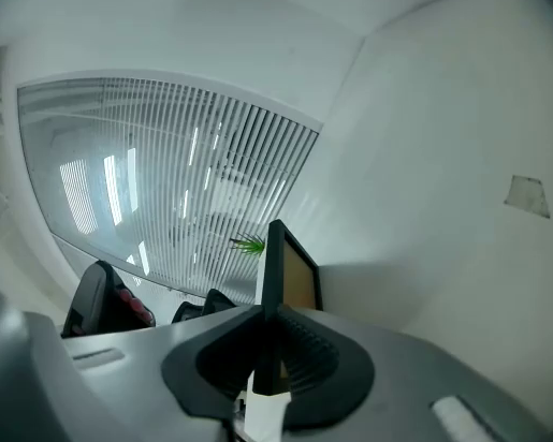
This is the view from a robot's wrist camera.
Question: What depth would a depth sensor at the camera report for the spot at pixel [337, 212]?
(1) 14cm (2) 42cm (3) 74cm (4) 24cm
Answer: (4)

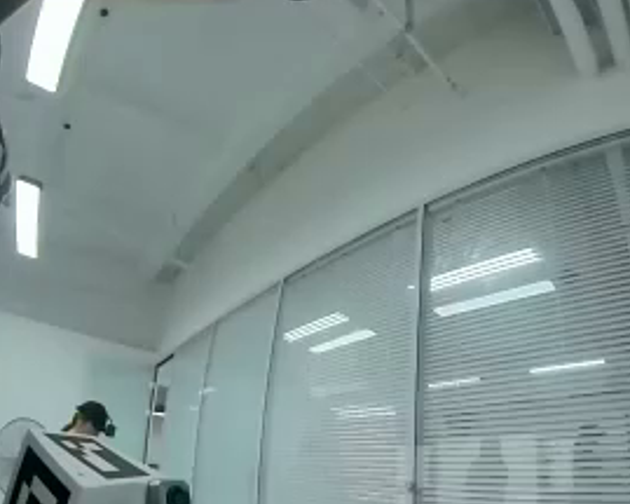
Question: What depth would a depth sensor at the camera report for the spot at pixel [422, 357]?
(1) 260cm (2) 534cm (3) 126cm
Answer: (3)

